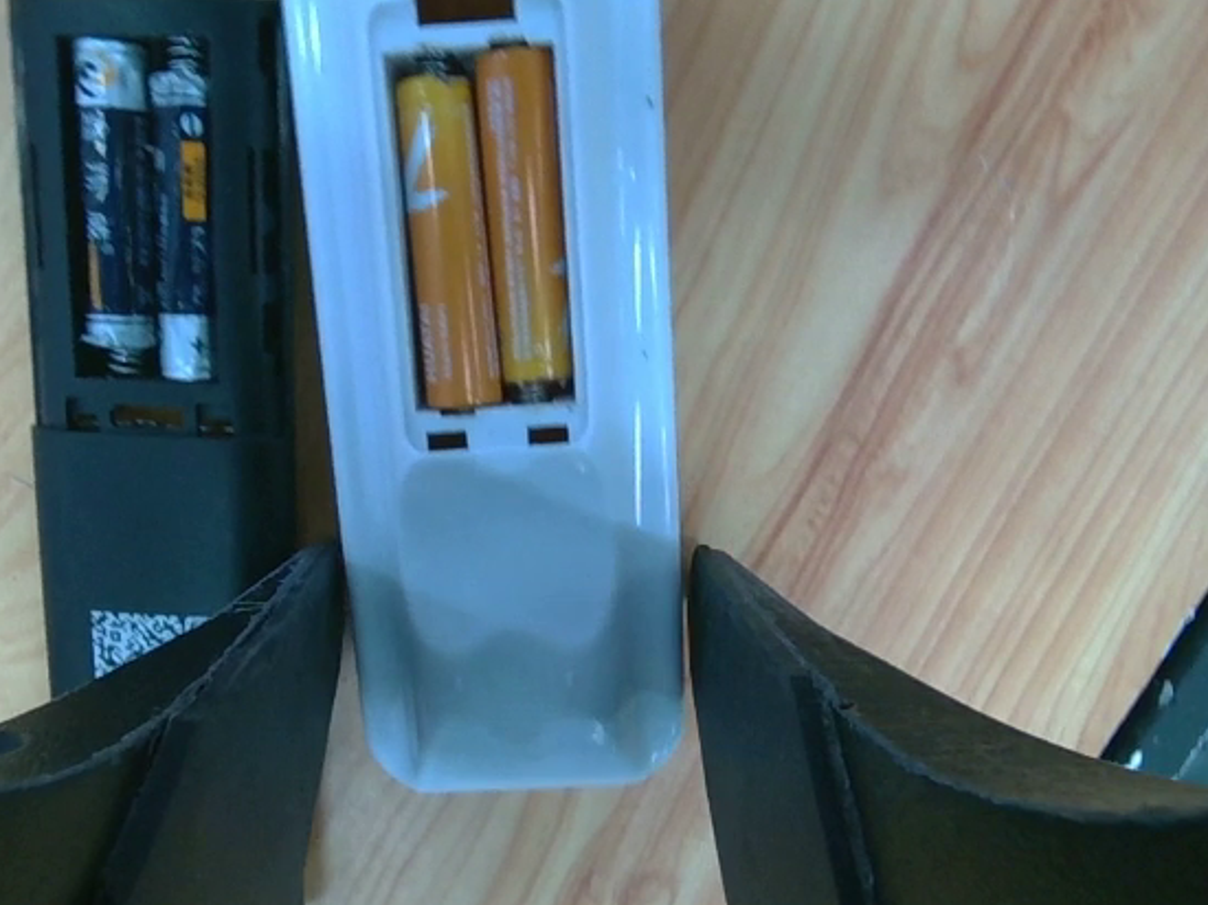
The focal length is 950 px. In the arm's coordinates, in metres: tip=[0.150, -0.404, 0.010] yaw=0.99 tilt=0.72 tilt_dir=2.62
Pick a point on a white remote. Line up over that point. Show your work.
White remote: pixel (519, 644)
Spot straight below the gripper: (513, 565)
Error right in the image ~ 0.002 m
Error up in the image ~ -0.006 m
Image right, in the arm's axes = (cos(yaw), sin(yaw)) = (cos(0.99), sin(0.99)) = (0.549, 0.836)
Image up, in the arm's axes = (-sin(yaw), cos(yaw)) = (-0.836, 0.549)
Move = error right * image right + error up * image up = 0.002 * (0.549, 0.836) + (-0.006) * (-0.836, 0.549) = (0.006, -0.002) m
Goal = tip + move = (0.150, -0.404) + (0.006, -0.002) = (0.156, -0.406) m
Length of the move = sqrt(0.006**2 + (-0.002)**2) = 0.006 m
Already lined up (within 0.02 m)? 0.006 < 0.02, so yes
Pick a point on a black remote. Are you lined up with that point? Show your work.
Black remote: pixel (157, 510)
Spot straight below the gripper: (513, 565)
Error right in the image ~ -0.051 m
Error up in the image ~ 0.011 m
Image right, in the arm's axes = (cos(yaw), sin(yaw)) = (cos(0.99), sin(0.99)) = (0.549, 0.836)
Image up, in the arm's axes = (-sin(yaw), cos(yaw)) = (-0.836, 0.549)
Move = error right * image right + error up * image up = -0.051 * (0.549, 0.836) + 0.011 * (-0.836, 0.549) = (-0.037, -0.037) m
Goal = tip + move = (0.150, -0.404) + (-0.037, -0.037) = (0.113, -0.441) m
Length of the move = sqrt((-0.037)**2 + (-0.037)**2) = 0.052 m
Lined up (within 0.02 m)? 0.052 >= 0.02, so no
